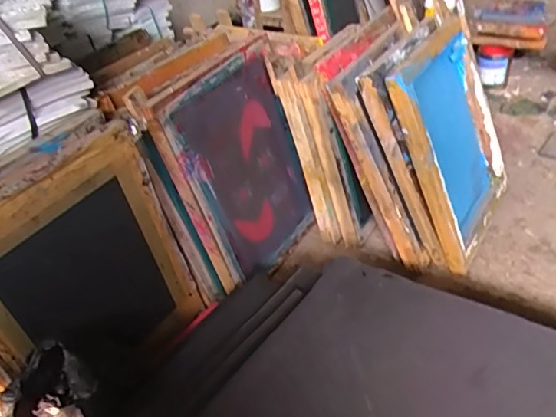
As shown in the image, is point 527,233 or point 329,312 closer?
point 329,312

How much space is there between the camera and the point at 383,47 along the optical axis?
1027 millimetres

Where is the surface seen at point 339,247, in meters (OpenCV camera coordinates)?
(0.141, 0.091, 1.169)

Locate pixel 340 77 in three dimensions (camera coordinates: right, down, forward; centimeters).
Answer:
(11.4, -23.6, 92.2)

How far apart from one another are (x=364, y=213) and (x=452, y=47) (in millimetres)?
401

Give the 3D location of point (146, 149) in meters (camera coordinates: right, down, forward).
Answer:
(-0.214, -0.096, 0.830)

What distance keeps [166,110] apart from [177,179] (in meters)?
0.121

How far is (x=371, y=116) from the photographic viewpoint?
963mm

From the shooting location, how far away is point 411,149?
95.3 cm

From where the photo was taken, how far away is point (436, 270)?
1.067 meters

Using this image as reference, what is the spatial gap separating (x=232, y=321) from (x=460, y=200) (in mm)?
605

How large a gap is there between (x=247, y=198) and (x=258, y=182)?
0.048 metres

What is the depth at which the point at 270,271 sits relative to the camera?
108.1 centimetres

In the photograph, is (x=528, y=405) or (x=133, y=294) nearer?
(x=528, y=405)

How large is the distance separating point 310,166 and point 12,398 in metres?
0.677

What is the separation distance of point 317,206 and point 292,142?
155 millimetres

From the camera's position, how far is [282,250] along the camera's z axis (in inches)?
44.27

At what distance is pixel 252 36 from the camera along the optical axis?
103.6 cm

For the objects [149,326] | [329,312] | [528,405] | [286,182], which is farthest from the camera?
[286,182]

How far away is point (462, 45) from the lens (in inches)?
43.40

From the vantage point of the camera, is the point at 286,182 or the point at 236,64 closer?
the point at 236,64

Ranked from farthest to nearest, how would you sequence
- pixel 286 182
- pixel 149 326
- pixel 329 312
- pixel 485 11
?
pixel 485 11 > pixel 286 182 > pixel 149 326 > pixel 329 312

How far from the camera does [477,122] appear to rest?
1181 millimetres
